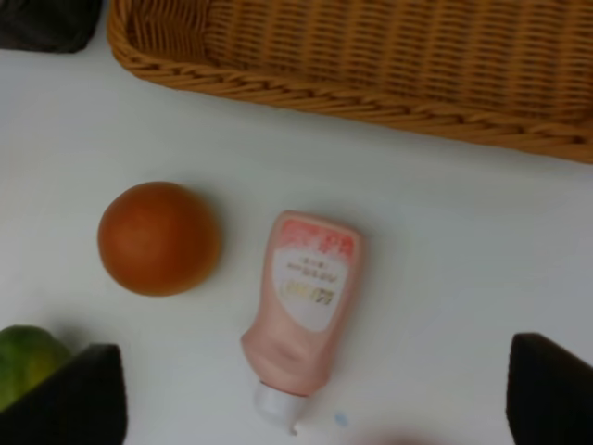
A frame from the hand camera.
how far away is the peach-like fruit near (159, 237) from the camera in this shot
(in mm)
309
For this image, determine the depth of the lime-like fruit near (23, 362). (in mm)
303
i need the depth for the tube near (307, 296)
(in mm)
310
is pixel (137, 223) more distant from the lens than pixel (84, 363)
yes
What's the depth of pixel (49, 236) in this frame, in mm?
373
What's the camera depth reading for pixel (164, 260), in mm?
311
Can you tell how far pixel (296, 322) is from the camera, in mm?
307
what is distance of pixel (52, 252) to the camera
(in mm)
370
